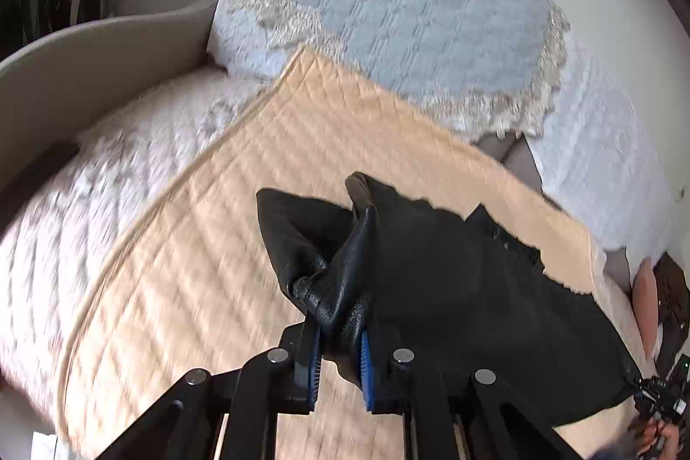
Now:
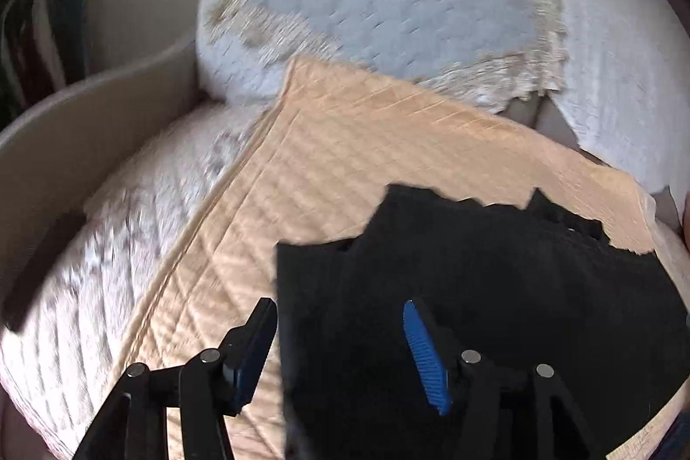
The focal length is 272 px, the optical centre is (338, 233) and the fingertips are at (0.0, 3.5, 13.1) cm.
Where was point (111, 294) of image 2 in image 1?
[97, 222]
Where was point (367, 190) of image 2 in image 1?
[336, 181]
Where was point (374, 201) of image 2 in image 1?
[339, 190]
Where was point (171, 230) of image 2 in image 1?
[161, 176]
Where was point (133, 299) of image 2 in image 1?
[118, 229]
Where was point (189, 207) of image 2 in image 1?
[180, 160]
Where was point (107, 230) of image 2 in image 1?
[100, 164]
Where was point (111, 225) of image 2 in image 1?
[104, 161]
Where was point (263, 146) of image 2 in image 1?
[254, 121]
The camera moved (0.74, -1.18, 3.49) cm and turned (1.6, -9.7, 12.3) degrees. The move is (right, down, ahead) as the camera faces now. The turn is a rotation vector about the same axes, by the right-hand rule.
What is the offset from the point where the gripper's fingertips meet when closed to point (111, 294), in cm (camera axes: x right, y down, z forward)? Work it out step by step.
Same point in image 1: (97, 222)
Lens distortion: too large to triangulate
Depth by eye ~ 14.0 cm
Right of the camera ~ -16.2 cm
Down from the camera ~ 4.3 cm
Offset = (right, down, depth) - fingertips = (-16.2, 4.3, 14.0) - (0.0, 3.5, 13.1) = (-16.2, 0.8, 0.9) cm
Between the fingers? no
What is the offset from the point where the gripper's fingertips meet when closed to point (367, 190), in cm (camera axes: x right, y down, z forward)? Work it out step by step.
Same point in image 1: (336, 181)
Lens distortion: small
Without the rotation = (336, 181) rotated by (-1.6, 9.7, -12.3) degrees = (372, 185)
Parallax in x = 372 - 367 = 5 px, too small to triangulate
Depth by eye ~ 25.2 cm
Right of the camera = (x - centre x) * depth / focal length = (367 - 338) * 25.2 / 272 = 2.7 cm
Down from the camera = (y - centre y) * depth / focal length = (190 - 233) * 25.2 / 272 = -4.0 cm
Offset = (right, down, depth) - fingertips = (2.7, -4.0, 25.2) - (0.0, 3.5, 13.1) = (2.7, -7.5, 12.1) cm
Between the fingers? no
